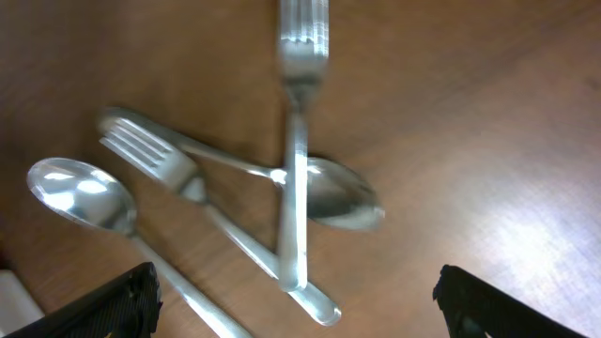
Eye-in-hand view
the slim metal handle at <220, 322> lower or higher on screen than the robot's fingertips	lower
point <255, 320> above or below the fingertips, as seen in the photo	below
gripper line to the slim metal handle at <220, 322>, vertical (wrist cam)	down: 12.1 cm
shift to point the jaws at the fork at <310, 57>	right: 0.7 cm and up: 5.4 cm
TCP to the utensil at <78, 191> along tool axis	9.4 cm
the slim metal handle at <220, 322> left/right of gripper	left
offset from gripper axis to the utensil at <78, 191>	left: 13.9 cm and down: 2.1 cm
